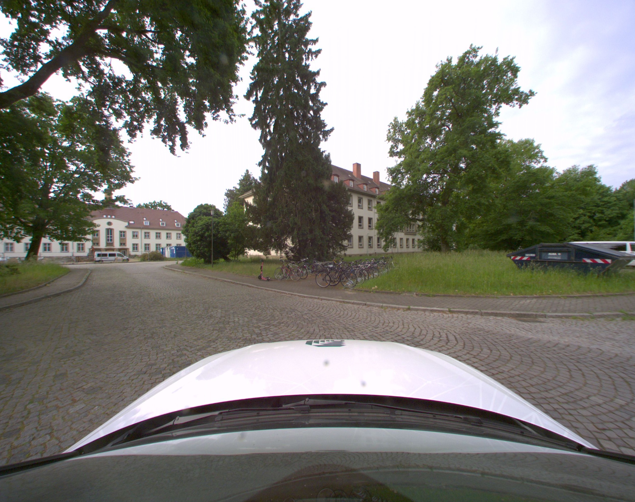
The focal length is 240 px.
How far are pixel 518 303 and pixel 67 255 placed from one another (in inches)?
3661

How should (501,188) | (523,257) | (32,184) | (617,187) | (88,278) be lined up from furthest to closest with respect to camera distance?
1. (617,187)
2. (501,188)
3. (88,278)
4. (32,184)
5. (523,257)

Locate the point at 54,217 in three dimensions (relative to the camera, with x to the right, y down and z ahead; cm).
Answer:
(-2674, -315, 2376)

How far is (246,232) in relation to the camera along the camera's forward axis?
23.2 metres

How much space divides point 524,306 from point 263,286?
31.6 feet

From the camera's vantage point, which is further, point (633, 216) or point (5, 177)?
point (633, 216)

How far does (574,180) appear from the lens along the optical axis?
129 feet

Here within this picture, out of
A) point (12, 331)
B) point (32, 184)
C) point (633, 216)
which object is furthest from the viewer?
point (633, 216)

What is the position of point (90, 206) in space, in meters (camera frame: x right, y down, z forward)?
(-26.83, -4.88, 27.51)

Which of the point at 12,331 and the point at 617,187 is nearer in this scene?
the point at 12,331

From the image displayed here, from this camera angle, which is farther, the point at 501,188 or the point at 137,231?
the point at 137,231

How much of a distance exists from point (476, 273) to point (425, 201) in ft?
82.4

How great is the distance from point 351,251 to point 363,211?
794 centimetres

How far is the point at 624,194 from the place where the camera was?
69.6m

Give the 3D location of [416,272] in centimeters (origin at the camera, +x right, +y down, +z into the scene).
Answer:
(380, 92, 957)

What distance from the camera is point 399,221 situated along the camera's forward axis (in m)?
27.2

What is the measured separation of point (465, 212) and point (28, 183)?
35643 mm

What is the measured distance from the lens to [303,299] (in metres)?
8.20

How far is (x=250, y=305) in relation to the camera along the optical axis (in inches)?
278

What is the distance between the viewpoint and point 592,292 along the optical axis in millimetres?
7543

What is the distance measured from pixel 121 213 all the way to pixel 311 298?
305 ft

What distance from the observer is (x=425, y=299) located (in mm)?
7529

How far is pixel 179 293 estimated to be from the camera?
9.72 metres
